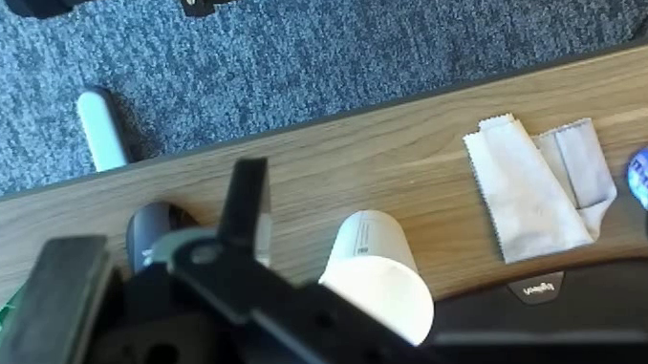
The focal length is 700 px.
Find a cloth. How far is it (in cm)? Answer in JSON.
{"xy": [548, 187], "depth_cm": 56.9}
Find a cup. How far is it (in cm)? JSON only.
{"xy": [369, 275], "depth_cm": 49.8}
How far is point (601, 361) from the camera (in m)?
0.09
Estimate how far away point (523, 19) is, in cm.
125.6
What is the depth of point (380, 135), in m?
0.58
